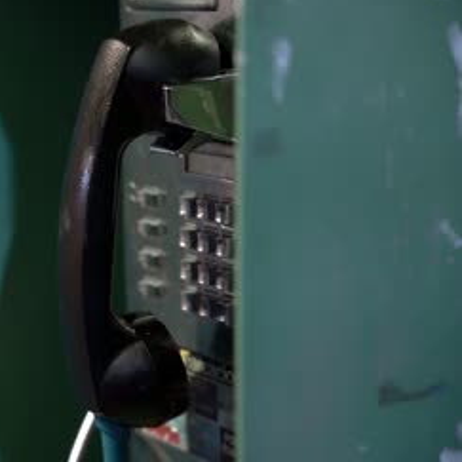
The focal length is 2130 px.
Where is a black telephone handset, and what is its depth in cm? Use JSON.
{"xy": [86, 225], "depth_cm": 114.8}
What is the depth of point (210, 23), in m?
1.12
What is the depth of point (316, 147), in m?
0.96
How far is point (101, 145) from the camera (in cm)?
114.2
